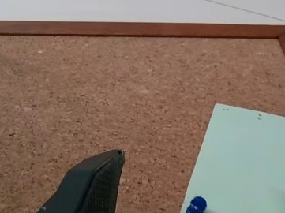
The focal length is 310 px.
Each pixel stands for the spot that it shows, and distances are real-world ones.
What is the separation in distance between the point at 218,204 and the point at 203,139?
0.039m

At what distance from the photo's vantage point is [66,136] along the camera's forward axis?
6.56 inches

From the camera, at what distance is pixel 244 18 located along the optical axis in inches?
10.80

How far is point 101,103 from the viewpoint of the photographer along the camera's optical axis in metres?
0.184

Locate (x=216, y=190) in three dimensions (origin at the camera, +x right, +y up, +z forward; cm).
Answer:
(3.4, -3.9, 13.7)

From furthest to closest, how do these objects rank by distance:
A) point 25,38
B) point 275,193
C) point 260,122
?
point 25,38 → point 260,122 → point 275,193

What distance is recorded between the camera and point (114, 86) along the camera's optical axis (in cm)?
19.6

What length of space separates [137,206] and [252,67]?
0.409ft

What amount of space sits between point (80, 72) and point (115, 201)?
0.417 feet

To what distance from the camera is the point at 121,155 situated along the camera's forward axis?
10.2cm

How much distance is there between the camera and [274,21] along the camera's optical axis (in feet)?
0.884

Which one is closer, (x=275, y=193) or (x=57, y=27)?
(x=275, y=193)

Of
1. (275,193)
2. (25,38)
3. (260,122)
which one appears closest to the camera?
(275,193)

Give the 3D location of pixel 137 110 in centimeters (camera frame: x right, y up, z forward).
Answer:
(-0.2, -0.3, 17.8)

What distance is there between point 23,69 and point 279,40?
181 millimetres

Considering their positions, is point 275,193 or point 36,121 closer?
point 275,193

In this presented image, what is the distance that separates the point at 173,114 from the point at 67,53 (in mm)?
94

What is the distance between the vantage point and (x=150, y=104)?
18.2 cm

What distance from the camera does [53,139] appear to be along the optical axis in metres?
0.166

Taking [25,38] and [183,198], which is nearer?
[183,198]

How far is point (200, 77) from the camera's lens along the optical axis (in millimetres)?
198

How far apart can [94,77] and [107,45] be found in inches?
1.49

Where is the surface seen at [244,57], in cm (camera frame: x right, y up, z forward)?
(7.1, 3.4, 21.2)
